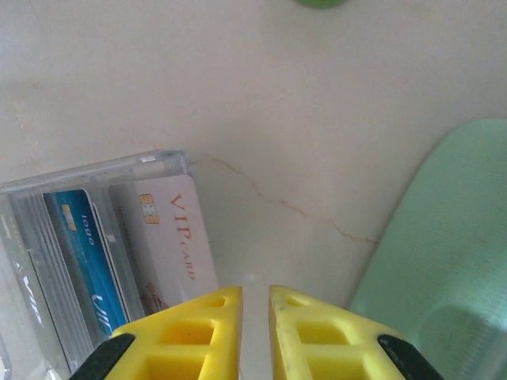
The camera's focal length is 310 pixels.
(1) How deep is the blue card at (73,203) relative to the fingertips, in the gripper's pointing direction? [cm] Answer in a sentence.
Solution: The forward offset of the blue card at (73,203) from the gripper's fingertips along the tool axis is 2.9cm.
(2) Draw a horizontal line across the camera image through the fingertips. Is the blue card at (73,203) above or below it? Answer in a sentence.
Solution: In the camera image, the blue card at (73,203) is above the fingertips.
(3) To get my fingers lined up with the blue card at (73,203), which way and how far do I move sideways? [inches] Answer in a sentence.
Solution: Lining my fingers up with the blue card at (73,203) takes a sideways move of 2.6in left.
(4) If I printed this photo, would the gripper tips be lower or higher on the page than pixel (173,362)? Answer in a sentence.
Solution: In the photo, the gripper tips appear higher than pixel (173,362).
